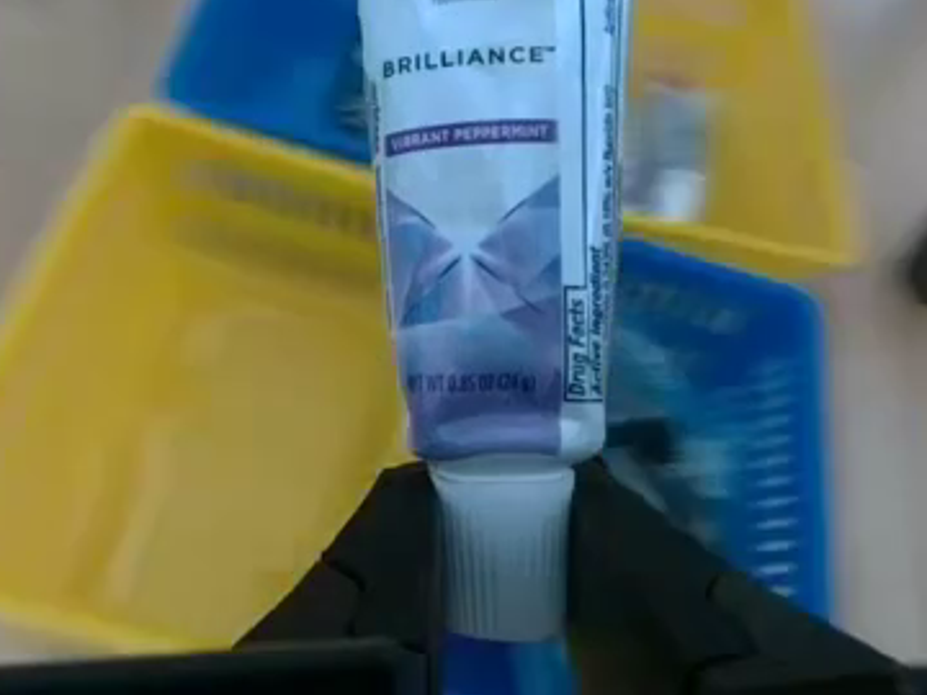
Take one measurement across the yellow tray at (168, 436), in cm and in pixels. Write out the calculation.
Real size ~ 15.2 cm
Edge pixels: (57, 632), (324, 159)
Apparent size = sqrt((324 - 57)**2 + (632 - 159)**2) = 543 px
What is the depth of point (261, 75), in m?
0.345
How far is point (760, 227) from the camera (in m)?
0.335
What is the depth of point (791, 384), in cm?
26.4
